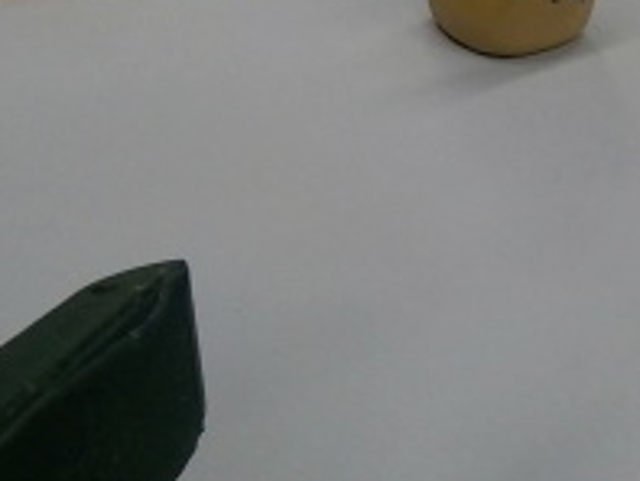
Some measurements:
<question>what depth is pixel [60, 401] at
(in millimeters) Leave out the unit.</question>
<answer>67</answer>
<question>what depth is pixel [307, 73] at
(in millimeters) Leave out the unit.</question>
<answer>319</answer>
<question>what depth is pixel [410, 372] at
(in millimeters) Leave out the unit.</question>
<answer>191</answer>
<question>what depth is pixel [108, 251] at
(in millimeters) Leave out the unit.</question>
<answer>233</answer>
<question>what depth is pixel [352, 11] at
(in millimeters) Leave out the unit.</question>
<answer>372</answer>
